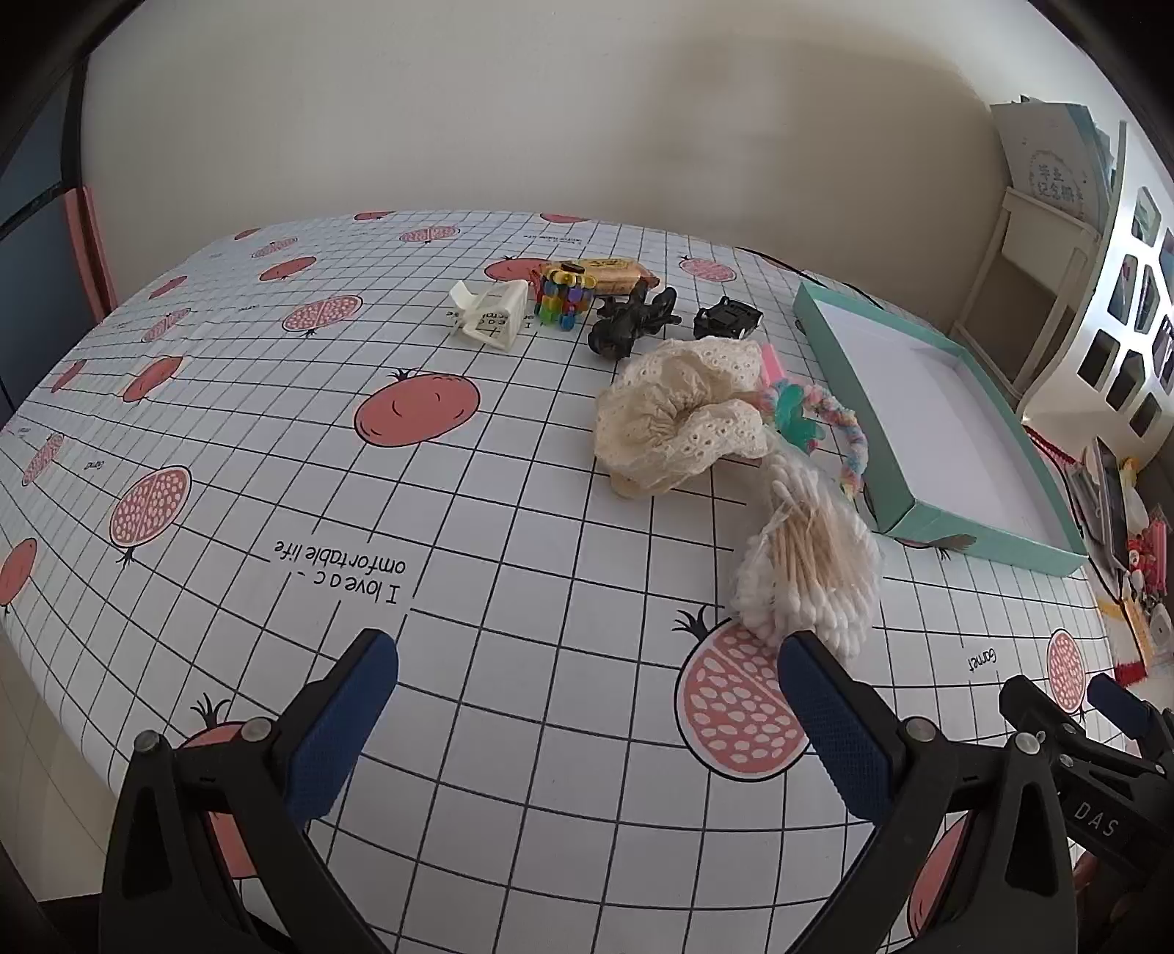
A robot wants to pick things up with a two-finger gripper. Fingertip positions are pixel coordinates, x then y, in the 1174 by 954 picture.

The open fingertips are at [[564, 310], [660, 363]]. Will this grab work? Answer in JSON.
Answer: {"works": false, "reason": "blocked"}

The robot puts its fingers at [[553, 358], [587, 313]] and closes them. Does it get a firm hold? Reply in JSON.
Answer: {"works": false, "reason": "misses"}

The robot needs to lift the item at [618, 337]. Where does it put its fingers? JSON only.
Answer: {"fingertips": [[579, 337], [671, 355]]}

